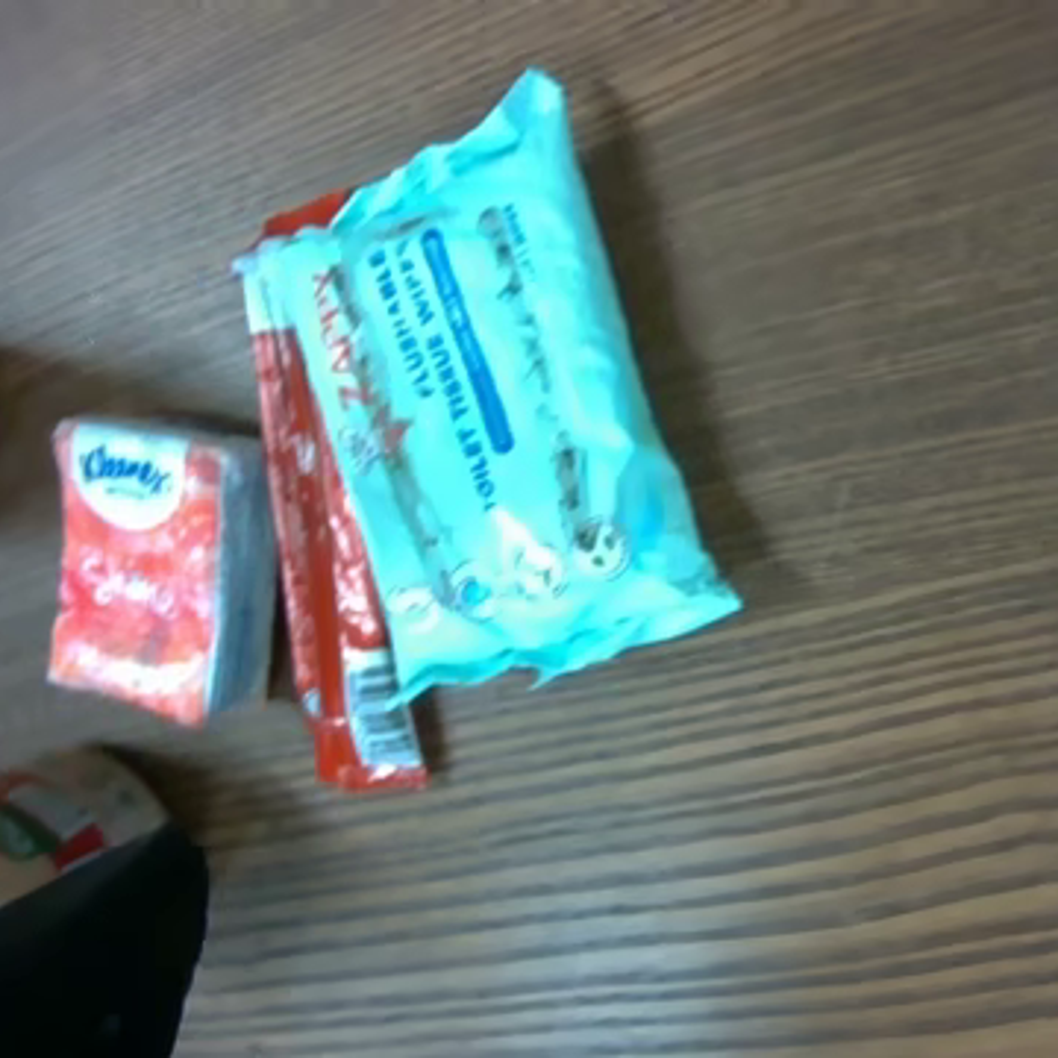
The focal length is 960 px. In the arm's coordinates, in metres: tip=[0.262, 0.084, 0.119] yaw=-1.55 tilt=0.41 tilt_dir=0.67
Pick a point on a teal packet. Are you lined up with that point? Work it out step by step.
Teal packet: pixel (512, 415)
Spot straight below the gripper: (811, 623)
Error right in the picture ≈ -0.062 m
Error up in the picture ≈ 0.047 m
Picture right, in the arm's axes = (cos(yaw), sin(yaw)) = (cos(-1.55), sin(-1.55)) = (0.021, -1.000)
Picture up, in the arm's axes = (-sin(yaw), cos(yaw)) = (1.000, 0.021)
Move = error right · picture right + error up · picture up = -0.062 · (0.021, -1.000) + 0.047 · (1.000, 0.021) = (0.046, 0.063) m
New position = tip + move = (0.262, 0.084) + (0.046, 0.063) = (0.308, 0.147) m
Distance to move = √(0.046² + 0.063²) = 0.078 m
Lined up (within 0.02 m)? 0.078 ≥ 0.02, so no
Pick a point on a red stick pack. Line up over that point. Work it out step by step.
Red stick pack: pixel (336, 545)
Spot straight below the gripper: (811, 623)
Error right in the picture ≈ -0.116 m
Error up in the picture ≈ 0.015 m
Picture right, in the arm's axes = (cos(yaw), sin(yaw)) = (cos(-1.55), sin(-1.55)) = (0.021, -1.000)
Picture up, in the arm's axes = (-sin(yaw), cos(yaw)) = (1.000, 0.021)
Move = error right · picture right + error up · picture up = -0.116 · (0.021, -1.000) + 0.015 · (1.000, 0.021) = (0.013, 0.116) m
New position = tip + move = (0.262, 0.084) + (0.013, 0.116) = (0.275, 0.200) m
Distance to move = √(0.013² + 0.116²) = 0.117 m
Lined up to begin with (within 0.02 m)? 0.117 ≥ 0.02, so no
